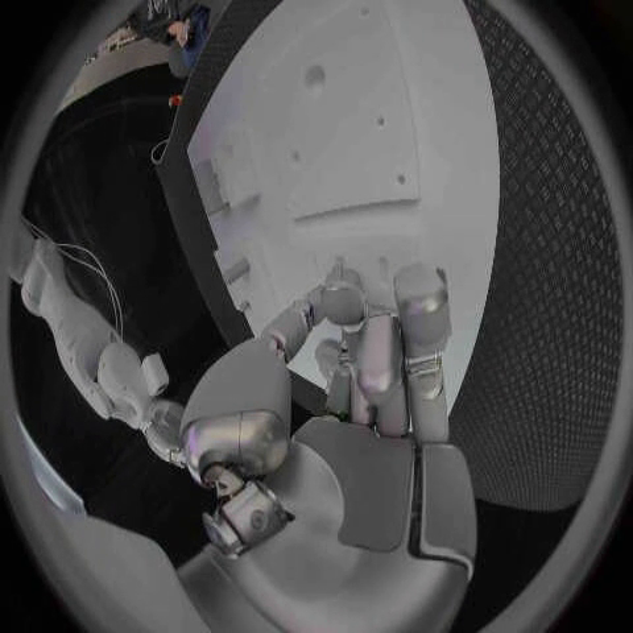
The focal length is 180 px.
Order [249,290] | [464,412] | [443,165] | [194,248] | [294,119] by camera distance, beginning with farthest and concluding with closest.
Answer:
1. [194,248]
2. [249,290]
3. [464,412]
4. [294,119]
5. [443,165]

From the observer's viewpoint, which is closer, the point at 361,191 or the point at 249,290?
the point at 361,191

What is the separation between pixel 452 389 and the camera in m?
0.139

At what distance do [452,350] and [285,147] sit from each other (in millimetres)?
192

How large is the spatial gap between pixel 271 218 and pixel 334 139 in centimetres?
9.9

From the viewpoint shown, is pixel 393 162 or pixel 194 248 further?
pixel 194 248

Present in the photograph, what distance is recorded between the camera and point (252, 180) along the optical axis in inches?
6.24

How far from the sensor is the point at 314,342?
9.47 inches

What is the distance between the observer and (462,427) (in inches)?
6.22

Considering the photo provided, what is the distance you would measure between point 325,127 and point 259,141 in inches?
3.00

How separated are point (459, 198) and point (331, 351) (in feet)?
0.566

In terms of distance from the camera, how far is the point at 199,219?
297 mm

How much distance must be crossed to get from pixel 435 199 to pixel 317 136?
8.7 cm

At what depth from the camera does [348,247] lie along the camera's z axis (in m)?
0.137

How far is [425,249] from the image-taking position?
10.6cm

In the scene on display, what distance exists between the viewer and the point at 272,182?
150mm

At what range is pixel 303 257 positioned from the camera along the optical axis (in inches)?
6.84

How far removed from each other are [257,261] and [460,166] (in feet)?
0.693

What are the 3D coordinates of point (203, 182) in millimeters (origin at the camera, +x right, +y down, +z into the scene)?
(-142, -132, 170)

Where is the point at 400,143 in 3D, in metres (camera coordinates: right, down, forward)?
(0.045, -0.079, 0.078)

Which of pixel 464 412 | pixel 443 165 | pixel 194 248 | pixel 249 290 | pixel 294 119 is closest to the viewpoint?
pixel 443 165

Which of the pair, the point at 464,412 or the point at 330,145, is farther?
the point at 464,412

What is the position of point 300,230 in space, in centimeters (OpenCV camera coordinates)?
(-1.9, -6.5, 16.1)
